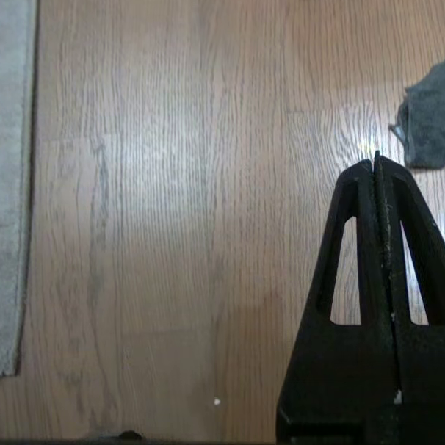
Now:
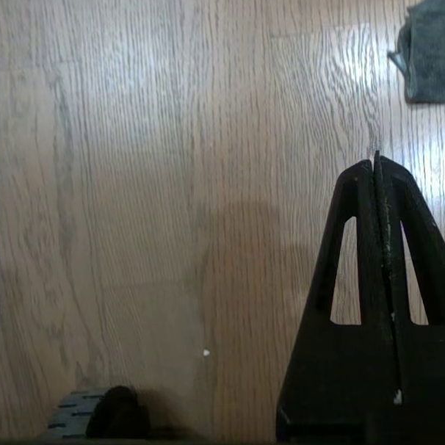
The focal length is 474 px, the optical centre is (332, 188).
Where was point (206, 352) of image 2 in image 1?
[217, 401]
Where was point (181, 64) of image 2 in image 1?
[209, 135]
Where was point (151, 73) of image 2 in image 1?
[182, 142]
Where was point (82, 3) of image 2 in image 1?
[128, 85]
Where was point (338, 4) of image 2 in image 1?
[345, 85]
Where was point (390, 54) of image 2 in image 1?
[391, 127]
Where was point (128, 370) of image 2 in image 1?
[141, 418]
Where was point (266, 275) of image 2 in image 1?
[277, 324]
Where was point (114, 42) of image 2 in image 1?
[152, 116]
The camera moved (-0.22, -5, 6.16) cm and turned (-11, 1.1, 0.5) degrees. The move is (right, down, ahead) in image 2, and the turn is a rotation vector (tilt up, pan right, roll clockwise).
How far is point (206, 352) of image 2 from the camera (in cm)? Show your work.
Match in image 1: (217, 401)
Lens distortion: small
Corrected for the turn = (217, 401) rotated by (11, -1.1, -0.5) degrees = (216, 301)
Shift in y = 301 - 352 = -51 px
Pixels from centre = 301 - 188 = 113 px
Depth = (focal length * move down - pixels from centre * move ahead) / shift = (474 * (-5) - 113 * 6.16) / (-51) = (-2370 - 696.08) / (-51) = -3066.08 / (-51) = 60.1 cm
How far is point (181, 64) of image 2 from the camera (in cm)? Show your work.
Match in image 1: (209, 135)
Lens distortion: small
Corrected for the turn = (209, 135) rotated by (11, -1.1, -0.5) degrees = (193, 40)
Shift in y = 40 - 64 = -24 px
Pixels from centre = 40 - 188 = -148 px
Depth = (focal length * move down - pixels from centre * move ahead) / shift = (474 * (-5) - (-148) * 6.16) / (-24) = (-2370 - (-911.68)) / (-24) = -1458.32 / (-24) = 60.8 cm
